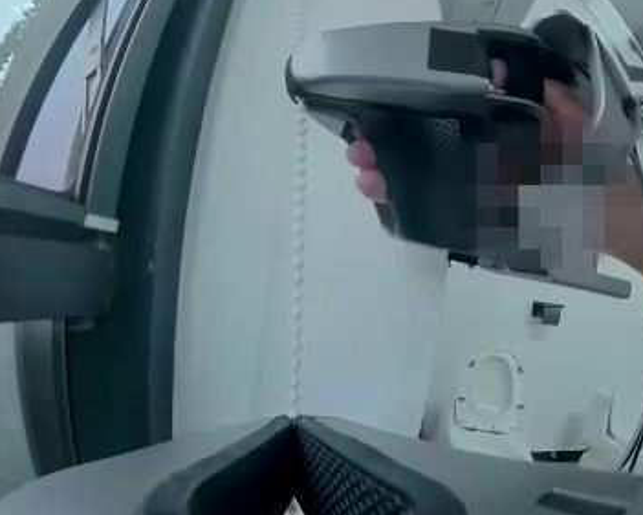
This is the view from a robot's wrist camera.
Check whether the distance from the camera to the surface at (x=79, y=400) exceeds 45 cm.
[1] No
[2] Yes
[1] No
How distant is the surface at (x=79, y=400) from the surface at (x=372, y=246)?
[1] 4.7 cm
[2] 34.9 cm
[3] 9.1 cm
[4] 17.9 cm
[2] 34.9 cm
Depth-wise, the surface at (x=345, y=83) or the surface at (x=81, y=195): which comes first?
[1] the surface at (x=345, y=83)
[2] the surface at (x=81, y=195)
[1] the surface at (x=345, y=83)
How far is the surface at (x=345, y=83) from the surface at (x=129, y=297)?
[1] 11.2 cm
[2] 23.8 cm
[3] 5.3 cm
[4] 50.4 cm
[2] 23.8 cm
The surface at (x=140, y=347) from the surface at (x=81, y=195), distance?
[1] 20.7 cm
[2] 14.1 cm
[2] 14.1 cm
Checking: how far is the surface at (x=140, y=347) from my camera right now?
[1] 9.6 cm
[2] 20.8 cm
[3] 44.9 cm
[2] 20.8 cm
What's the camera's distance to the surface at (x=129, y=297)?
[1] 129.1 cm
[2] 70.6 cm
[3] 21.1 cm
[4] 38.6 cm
[3] 21.1 cm
